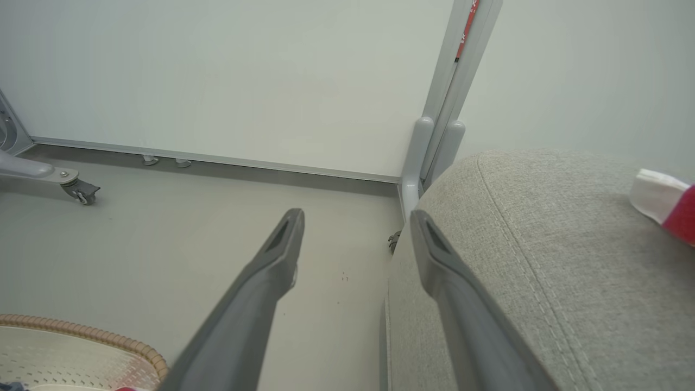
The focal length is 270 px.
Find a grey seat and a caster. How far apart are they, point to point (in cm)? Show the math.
Grey seat: at (585, 272), depth ≈ 14.0 cm
Caster: at (80, 190), depth ≈ 53.9 cm
Offset across the image ≈ 69.1 cm
Depth offset = 53.9 − 14.0 = 39.9 cm
Distance = √(offset across the image² + depth offset²) = √(69.1² + 39.9²) = 79.8 cm
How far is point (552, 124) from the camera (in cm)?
54.1
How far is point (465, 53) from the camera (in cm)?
47.8
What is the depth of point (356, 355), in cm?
39.9
